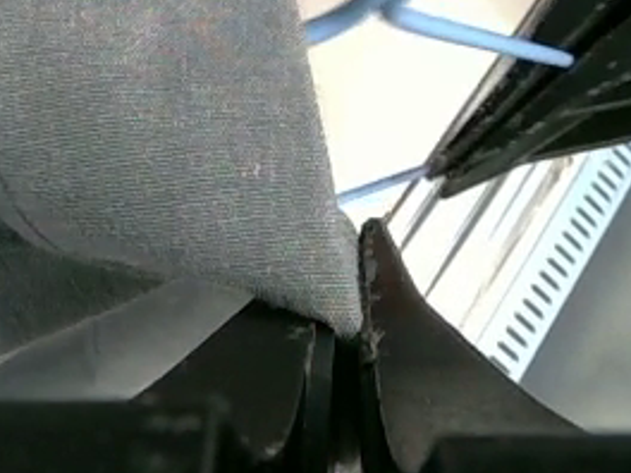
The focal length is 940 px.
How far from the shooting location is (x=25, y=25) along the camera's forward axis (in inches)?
4.63

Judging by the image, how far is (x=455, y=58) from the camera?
1.978 feet

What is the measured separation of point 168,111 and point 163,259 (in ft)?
0.059

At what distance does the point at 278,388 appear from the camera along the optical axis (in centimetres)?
8.5

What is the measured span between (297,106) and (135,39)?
0.023 m

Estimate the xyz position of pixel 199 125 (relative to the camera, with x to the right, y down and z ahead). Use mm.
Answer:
(-14, -13, 111)

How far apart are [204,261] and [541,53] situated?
0.493 feet

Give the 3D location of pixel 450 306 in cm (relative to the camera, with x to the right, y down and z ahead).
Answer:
(8.3, 4.2, 58.2)

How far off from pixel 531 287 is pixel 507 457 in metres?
0.587

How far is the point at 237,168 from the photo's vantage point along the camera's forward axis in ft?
0.360

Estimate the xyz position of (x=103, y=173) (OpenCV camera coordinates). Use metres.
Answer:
(-0.026, -0.008, 0.115)

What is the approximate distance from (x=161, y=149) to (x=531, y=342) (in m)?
0.519

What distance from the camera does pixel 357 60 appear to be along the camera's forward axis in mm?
575

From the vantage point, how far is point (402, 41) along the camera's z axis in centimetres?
58.9

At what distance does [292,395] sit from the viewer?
3.25 inches

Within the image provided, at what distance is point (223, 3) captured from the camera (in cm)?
11.5

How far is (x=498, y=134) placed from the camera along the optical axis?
0.247 metres
